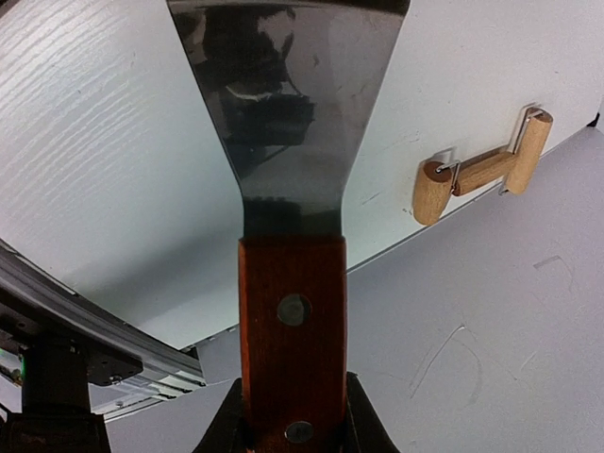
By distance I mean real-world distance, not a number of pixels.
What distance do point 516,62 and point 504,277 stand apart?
235 mm

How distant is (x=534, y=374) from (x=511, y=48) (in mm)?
318

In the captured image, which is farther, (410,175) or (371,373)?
(371,373)

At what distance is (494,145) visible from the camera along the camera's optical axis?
286 mm

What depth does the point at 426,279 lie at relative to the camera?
0.350 metres

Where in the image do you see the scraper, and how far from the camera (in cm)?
[288, 122], 6.9 cm

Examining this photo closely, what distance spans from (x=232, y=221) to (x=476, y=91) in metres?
0.222

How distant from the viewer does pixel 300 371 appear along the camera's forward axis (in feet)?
0.222

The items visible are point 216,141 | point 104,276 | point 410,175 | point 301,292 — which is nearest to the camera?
point 301,292

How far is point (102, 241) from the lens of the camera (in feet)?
0.636

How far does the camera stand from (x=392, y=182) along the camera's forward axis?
0.266 meters

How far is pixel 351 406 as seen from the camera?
2.94 inches

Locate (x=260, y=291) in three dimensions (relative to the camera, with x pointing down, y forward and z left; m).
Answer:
(0.014, 0.068, 0.007)

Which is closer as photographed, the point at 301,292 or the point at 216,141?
the point at 301,292

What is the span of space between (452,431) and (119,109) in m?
0.378

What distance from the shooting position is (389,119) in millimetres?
215

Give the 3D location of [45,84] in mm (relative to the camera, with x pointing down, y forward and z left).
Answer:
(-69, 114, 120)

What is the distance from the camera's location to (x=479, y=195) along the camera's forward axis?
0.375m
